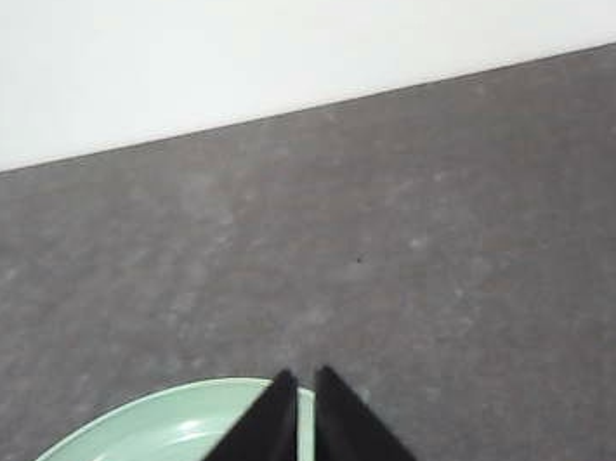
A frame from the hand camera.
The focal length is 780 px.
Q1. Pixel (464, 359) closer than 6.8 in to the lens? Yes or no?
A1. no

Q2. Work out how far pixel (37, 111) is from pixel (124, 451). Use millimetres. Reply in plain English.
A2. The distance from pixel (37, 111) to pixel (124, 451) is 477 mm.

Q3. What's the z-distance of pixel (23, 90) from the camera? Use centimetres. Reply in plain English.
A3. Measured from the camera, pixel (23, 90) is 77.5 cm away.

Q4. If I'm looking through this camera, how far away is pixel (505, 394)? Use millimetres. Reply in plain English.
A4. In this image, the depth of pixel (505, 394) is roughly 376 mm.

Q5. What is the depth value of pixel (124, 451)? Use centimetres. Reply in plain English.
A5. The camera is separated from pixel (124, 451) by 41.0 cm.

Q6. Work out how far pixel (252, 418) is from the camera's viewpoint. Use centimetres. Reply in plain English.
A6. The z-distance from the camera to pixel (252, 418) is 10.4 cm.

